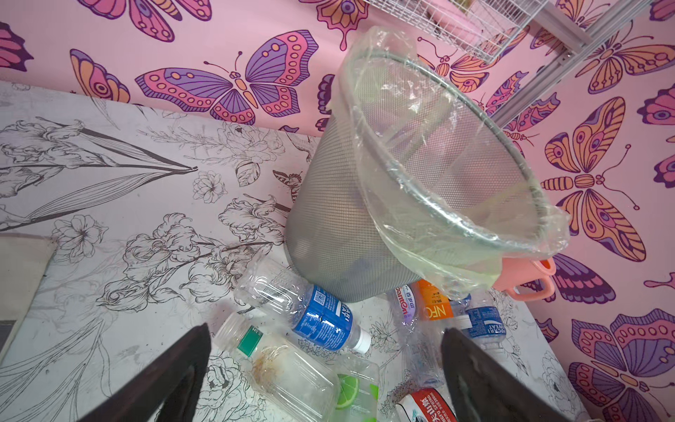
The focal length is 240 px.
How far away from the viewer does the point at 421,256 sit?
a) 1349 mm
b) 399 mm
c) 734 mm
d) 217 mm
d
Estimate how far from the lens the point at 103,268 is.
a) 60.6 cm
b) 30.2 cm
b
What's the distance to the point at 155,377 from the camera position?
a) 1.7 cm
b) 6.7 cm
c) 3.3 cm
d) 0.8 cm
b
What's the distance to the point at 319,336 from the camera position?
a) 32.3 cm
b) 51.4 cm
a
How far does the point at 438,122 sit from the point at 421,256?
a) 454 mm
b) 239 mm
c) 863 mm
b
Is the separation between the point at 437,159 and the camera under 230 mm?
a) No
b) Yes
a
